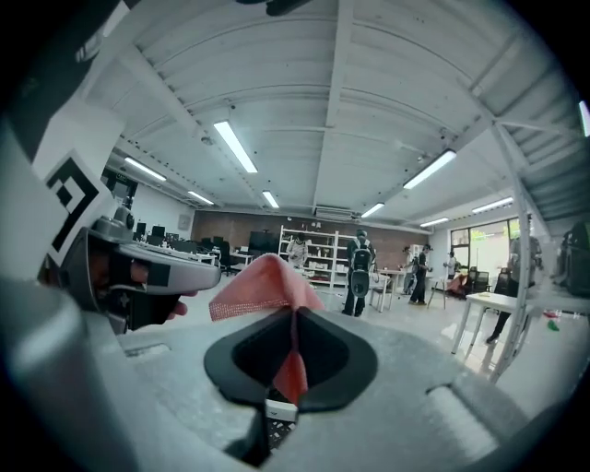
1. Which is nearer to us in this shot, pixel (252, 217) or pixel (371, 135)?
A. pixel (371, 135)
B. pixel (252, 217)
A. pixel (371, 135)
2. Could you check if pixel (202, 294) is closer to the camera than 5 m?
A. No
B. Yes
B. Yes
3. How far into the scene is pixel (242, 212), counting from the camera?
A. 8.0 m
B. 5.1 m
B. 5.1 m
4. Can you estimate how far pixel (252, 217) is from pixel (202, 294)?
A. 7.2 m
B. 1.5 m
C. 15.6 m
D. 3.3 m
D. 3.3 m
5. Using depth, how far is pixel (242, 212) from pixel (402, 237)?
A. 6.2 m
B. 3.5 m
A. 6.2 m
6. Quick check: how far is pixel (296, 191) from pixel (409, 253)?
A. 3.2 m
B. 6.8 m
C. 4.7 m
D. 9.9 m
C. 4.7 m
